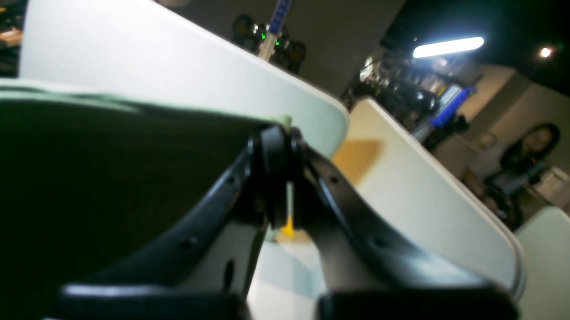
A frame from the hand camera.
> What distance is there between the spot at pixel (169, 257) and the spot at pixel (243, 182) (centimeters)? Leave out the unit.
3.4
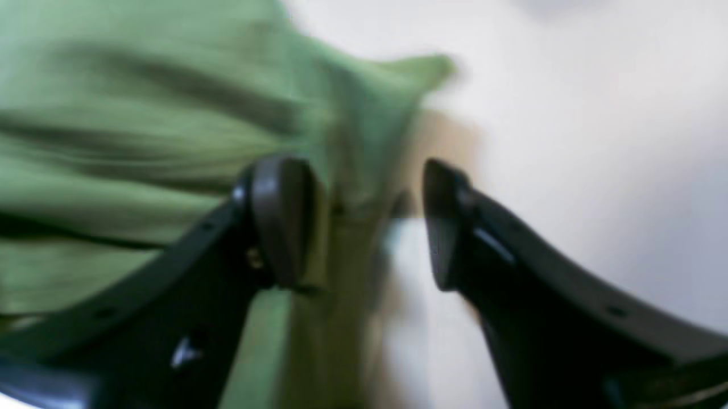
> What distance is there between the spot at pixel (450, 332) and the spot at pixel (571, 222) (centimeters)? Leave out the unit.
6.7
